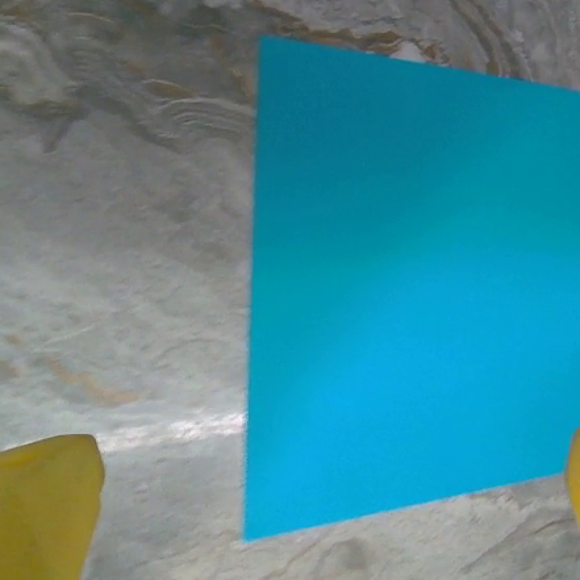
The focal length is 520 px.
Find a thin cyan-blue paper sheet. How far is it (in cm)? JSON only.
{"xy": [438, 232], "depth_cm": 22.3}
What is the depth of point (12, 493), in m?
0.070
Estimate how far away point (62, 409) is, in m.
0.176
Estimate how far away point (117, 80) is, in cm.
16.7
